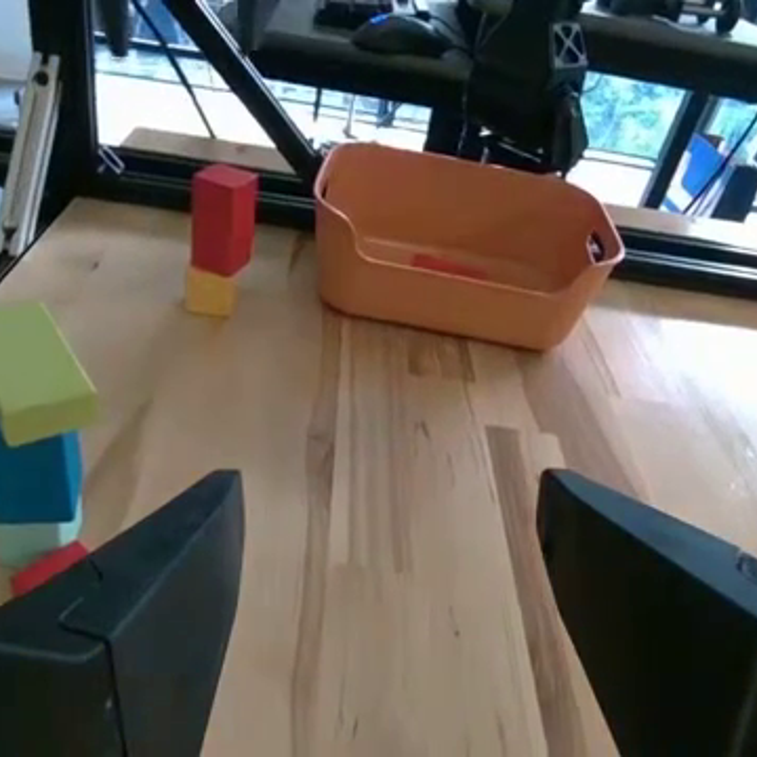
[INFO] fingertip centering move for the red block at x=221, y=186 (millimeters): 79 to the left, 21 up
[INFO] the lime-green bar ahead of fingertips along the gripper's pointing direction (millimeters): 113
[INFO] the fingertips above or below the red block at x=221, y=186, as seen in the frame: below
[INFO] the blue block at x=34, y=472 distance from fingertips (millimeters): 183
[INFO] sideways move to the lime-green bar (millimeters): 110 to the left
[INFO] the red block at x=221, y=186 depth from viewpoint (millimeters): 406
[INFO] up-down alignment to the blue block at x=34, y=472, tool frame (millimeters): 62 down
